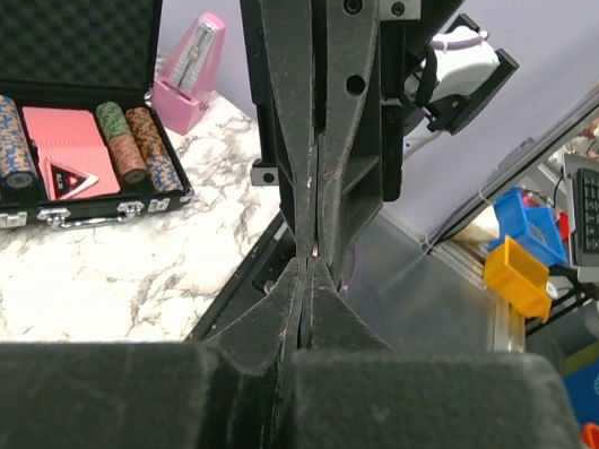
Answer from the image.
Point (66, 41) lies at roughly 66.3 cm from the camera.
By my estimate, point (67, 266) is 57.8 cm from the camera.
The estimated distance from point (67, 266) to point (196, 37) is 40.2 cm.
In this image, the depth of point (196, 37) is roughly 71.7 cm.
The segment joining point (378, 112) and point (329, 290) has a length of 11.5 cm.
Measured in 3D, the distance from point (66, 41) to point (460, 262) is 88.7 cm.
Point (460, 262) has a depth from the camera of 102.6 cm.
